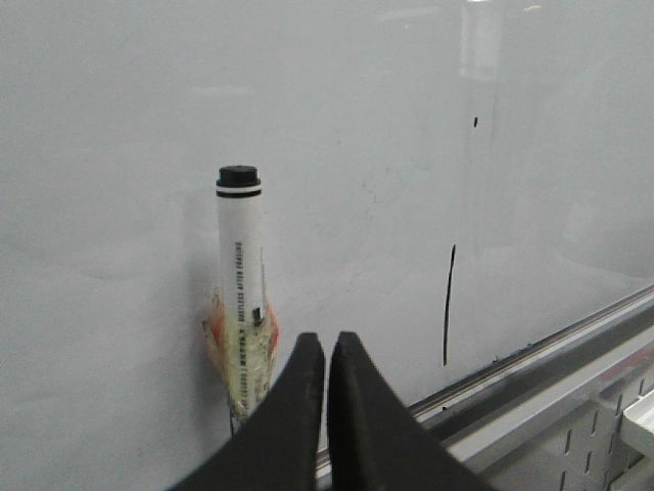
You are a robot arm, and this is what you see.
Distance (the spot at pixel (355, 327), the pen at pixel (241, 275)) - 3.4 inches.
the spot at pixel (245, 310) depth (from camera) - 6.9 inches.
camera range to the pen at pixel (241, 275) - 6.8 inches.
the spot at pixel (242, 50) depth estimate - 7.1 inches.
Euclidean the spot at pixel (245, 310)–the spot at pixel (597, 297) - 11.9 inches.
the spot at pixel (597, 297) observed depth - 14.7 inches.
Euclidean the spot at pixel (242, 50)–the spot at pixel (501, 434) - 11.5 inches.
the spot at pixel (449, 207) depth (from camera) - 10.2 inches.
